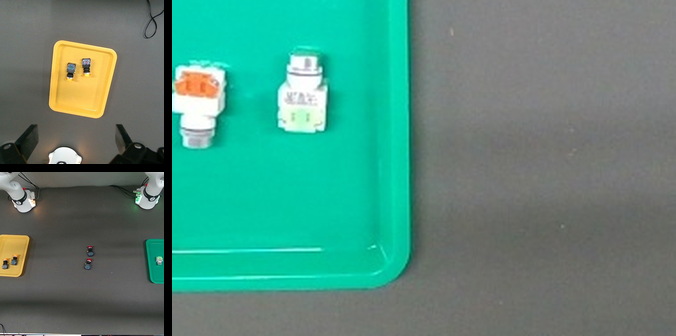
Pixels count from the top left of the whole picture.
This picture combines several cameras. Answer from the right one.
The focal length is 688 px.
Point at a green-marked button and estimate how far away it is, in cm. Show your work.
Location: (303, 96)
Edge pixels: (303, 53), (303, 131)
Apparent span = 131 − 53 = 78 px
Real span ≈ 6.2 cm
Distance from the camera = focal length × real span / apparent span = 688 × 6.2 / 78 = 54.7 cm
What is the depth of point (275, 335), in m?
0.627
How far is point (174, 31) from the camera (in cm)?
55.9
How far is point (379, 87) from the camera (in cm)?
55.7
